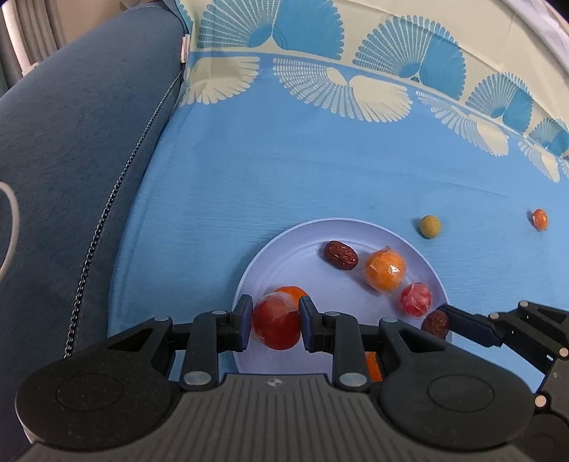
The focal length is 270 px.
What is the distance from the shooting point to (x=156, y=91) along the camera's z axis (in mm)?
291

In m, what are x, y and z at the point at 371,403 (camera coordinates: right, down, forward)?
(0.022, 0.039, 0.049)

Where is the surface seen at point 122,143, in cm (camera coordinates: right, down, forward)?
(-16.1, -9.7, 22.9)

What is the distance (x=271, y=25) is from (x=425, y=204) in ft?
1.27

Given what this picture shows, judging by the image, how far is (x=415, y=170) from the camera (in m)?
0.33

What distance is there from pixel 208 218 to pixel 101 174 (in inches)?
4.56

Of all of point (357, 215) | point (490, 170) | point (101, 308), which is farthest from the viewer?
point (490, 170)

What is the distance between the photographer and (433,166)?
0.34 metres

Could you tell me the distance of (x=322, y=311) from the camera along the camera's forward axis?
0.21 metres

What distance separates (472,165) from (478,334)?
1.160 feet

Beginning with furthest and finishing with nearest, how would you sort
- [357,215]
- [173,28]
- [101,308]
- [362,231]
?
1. [173,28]
2. [357,215]
3. [362,231]
4. [101,308]

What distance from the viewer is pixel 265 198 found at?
0.28 meters

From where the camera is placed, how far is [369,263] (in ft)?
0.71

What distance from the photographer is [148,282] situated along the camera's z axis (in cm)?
21.0

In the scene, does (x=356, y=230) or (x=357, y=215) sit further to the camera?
(x=357, y=215)

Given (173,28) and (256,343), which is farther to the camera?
(173,28)

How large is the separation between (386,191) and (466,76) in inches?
16.67

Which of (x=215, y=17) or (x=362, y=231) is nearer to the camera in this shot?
(x=362, y=231)

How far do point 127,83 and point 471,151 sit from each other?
0.54m

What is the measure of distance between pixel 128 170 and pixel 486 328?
341 millimetres

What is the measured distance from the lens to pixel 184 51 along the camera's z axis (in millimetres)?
349

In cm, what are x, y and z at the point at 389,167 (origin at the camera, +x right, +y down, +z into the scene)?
(15.0, -9.3, 32.3)

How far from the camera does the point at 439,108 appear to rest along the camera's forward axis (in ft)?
1.39
